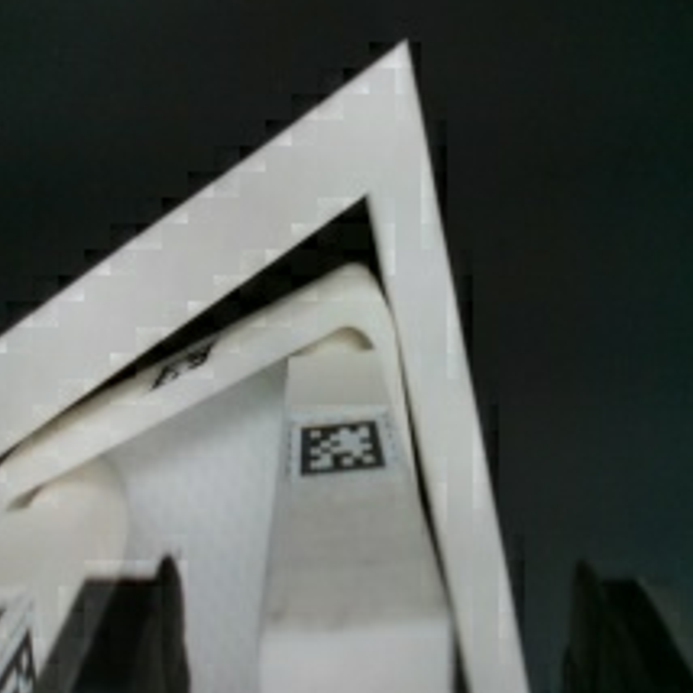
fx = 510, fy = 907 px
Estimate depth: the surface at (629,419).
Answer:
Its depth is about 21.7cm.
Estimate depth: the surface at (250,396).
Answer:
Its depth is about 20.5cm.
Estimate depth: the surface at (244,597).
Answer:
Its depth is about 21.6cm.
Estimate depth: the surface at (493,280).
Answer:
Its depth is about 20.5cm.
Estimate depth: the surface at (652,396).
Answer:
Its depth is about 21.6cm.
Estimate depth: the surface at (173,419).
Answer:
Its depth is about 20.5cm.
